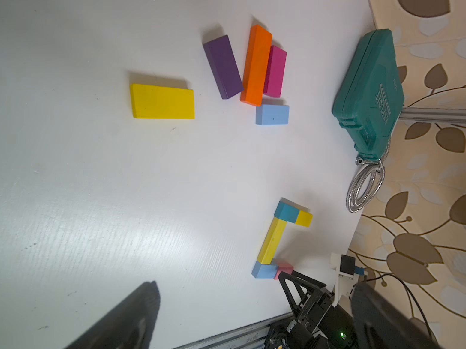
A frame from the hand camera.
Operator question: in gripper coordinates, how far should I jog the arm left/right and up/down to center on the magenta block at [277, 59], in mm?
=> Right by 31 millimetres, then up by 101 millimetres
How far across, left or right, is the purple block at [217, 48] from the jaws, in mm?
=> Left by 44 millimetres
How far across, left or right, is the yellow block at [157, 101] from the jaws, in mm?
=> Left by 99 millimetres
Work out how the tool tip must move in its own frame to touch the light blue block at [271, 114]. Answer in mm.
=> Right by 23 millimetres, then up by 32 millimetres, then forward by 250 millimetres
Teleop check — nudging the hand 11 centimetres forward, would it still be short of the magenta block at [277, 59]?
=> Yep
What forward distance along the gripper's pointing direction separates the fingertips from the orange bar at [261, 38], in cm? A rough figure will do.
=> 25 centimetres
